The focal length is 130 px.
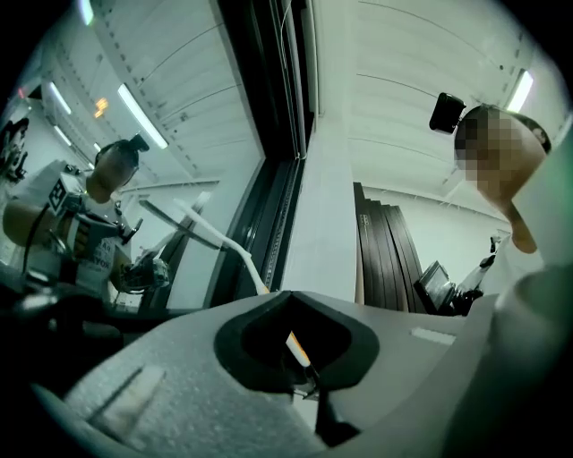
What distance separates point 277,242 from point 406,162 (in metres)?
2.094

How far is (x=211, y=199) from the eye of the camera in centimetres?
62.2

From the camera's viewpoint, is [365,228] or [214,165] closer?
[365,228]

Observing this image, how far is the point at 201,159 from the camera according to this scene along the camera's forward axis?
6.651 ft

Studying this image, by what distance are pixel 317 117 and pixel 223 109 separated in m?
1.228

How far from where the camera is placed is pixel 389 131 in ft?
3.747

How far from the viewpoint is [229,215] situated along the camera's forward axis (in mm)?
523

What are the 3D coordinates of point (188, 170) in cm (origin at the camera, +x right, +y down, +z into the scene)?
(-193.7, -108.2, 213.7)

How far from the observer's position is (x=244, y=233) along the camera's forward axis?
0.463 metres

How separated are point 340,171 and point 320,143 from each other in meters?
0.261

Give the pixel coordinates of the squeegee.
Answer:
(226,241)

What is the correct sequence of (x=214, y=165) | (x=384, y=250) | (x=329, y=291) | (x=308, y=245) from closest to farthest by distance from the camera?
(x=329, y=291) → (x=308, y=245) → (x=384, y=250) → (x=214, y=165)

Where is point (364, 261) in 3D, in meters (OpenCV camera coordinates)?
(0.302, 0.141, 0.491)

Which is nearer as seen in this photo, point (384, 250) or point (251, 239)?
point (251, 239)

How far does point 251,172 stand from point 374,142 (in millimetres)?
1604

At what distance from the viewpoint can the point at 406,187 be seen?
66.54 inches

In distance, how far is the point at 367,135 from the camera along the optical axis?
1283 mm

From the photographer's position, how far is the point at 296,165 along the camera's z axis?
23.70 inches
